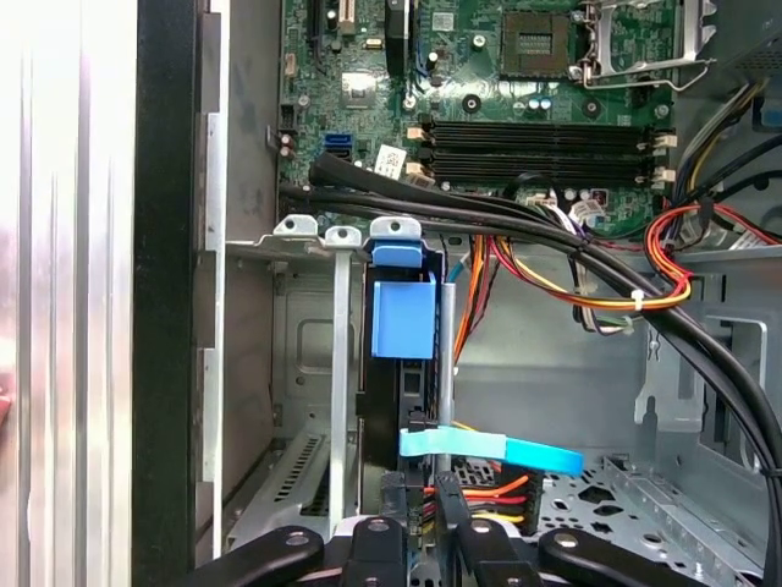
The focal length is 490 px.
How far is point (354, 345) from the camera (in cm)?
17.9
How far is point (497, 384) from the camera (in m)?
0.325
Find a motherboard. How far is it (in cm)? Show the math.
Pixel: (449, 94)
Edge pixels: (281, 103), (672, 120)
Apparent size = √((672 - 281)² + (120 - 103)²) = 391 px
Actual size ≈ 24.5 cm
Distance from the camera = focal length × actual size / apparent size = 490 × 24.5 / 391 = 30.7 cm
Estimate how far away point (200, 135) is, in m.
0.153
